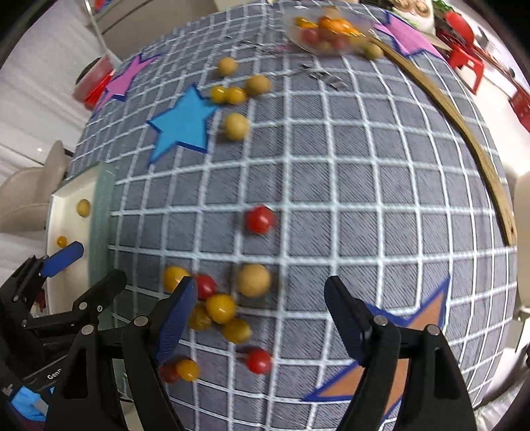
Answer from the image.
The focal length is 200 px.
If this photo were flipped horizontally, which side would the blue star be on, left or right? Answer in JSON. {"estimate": "right"}
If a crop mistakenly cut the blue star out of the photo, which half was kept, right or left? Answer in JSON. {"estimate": "right"}
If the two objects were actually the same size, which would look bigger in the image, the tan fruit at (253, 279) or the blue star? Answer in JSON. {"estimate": "the tan fruit"}
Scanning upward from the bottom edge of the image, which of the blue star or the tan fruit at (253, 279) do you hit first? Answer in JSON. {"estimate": "the tan fruit"}
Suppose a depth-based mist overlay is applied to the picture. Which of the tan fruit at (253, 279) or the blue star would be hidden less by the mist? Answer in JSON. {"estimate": "the tan fruit"}
